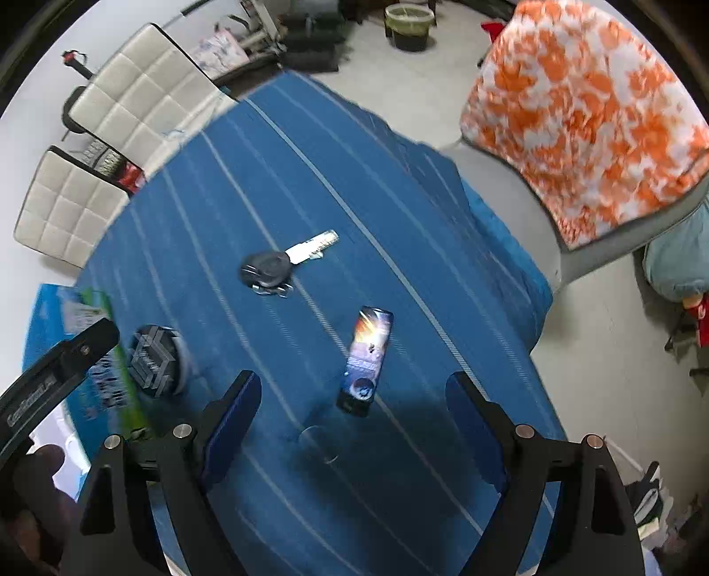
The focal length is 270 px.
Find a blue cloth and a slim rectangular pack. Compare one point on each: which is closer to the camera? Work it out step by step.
Blue cloth: pixel (275, 178), depth ≈ 22.9 cm
Slim rectangular pack: pixel (367, 359), depth ≈ 19.3 cm
Comparison: 19.3 < 22.9
Answer: slim rectangular pack
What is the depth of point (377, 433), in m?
0.196
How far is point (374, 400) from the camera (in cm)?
19.8
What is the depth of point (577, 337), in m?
0.758
